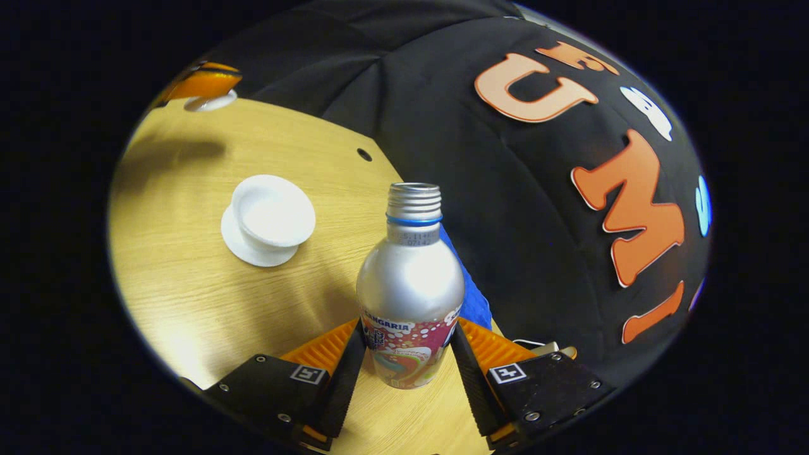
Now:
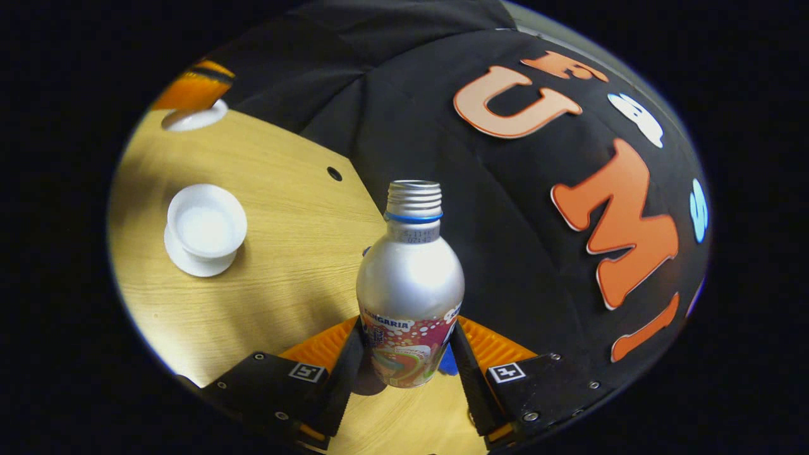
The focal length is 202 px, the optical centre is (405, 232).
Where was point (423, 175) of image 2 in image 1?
[451, 154]
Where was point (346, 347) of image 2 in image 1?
on the gripper
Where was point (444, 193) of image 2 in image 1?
[472, 172]
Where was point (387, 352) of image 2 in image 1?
on the gripper
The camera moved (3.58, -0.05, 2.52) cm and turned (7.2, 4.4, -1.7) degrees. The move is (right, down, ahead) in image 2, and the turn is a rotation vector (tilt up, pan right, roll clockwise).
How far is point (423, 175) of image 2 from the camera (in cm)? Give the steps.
Match in image 1: (451, 154)
Lens distortion: too large to triangulate
Estimated depth ≈ 42.8 cm
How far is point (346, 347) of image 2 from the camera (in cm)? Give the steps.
Match in image 1: it moves with the camera, so can't triangulate
Estimated depth ≈ 9.3 cm
